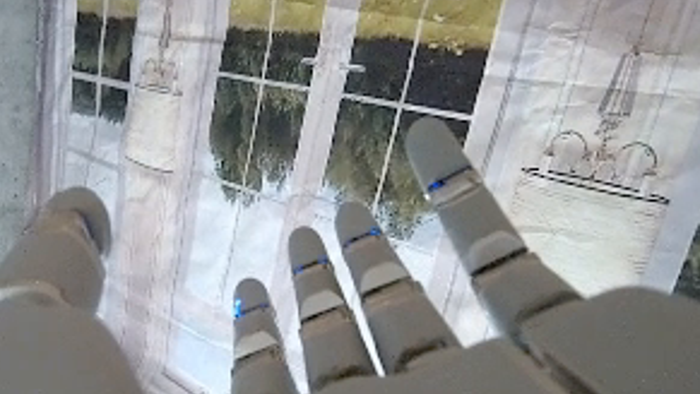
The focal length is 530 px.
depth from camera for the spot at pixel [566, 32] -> The range from the camera to the spot at pixel [566, 32] is 53.3 centimeters.
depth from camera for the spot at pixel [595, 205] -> The range from the camera to the spot at pixel [595, 205] is 51.4 centimeters.
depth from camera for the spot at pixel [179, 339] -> The range from the camera to the spot at pixel [179, 339] is 76.4 centimeters.
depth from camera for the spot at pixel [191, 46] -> The range from the camera to the spot at pixel [191, 46] is 74.5 centimeters.
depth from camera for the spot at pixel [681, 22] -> The range from the camera to the spot at pixel [681, 22] is 49.9 centimeters.
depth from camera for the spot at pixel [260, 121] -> The range from the camera to the spot at pixel [260, 121] is 68.7 centimeters.
